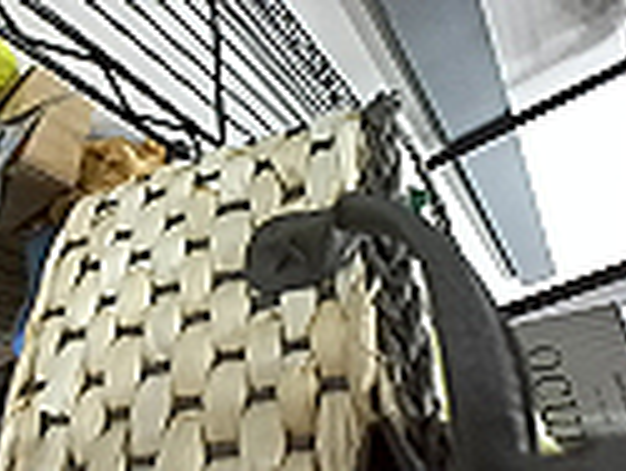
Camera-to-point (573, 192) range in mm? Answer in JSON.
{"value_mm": 1166}
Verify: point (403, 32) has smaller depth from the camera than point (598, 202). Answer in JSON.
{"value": true}
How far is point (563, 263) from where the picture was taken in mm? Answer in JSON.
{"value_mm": 1546}
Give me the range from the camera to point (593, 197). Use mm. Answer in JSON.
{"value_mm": 1203}
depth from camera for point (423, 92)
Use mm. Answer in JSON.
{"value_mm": 790}
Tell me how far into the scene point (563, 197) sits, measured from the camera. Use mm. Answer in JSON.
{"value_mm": 1185}
